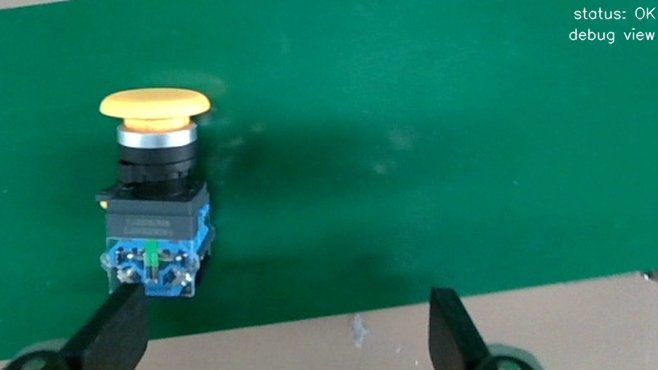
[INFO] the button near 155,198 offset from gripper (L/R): Left 5 cm
